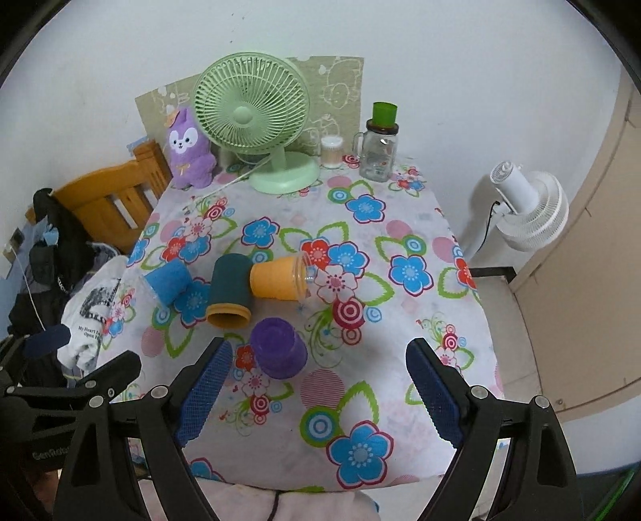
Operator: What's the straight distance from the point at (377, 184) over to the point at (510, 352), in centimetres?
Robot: 118.3 cm.
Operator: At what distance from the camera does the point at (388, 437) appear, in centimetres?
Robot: 26.2 cm.
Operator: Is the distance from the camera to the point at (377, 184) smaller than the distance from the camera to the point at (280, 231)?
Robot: Nope.
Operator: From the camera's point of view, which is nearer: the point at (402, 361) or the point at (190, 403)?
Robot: The point at (190, 403).
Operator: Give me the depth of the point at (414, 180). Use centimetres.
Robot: 56.0 cm.
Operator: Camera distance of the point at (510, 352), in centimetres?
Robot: 98.4 cm.
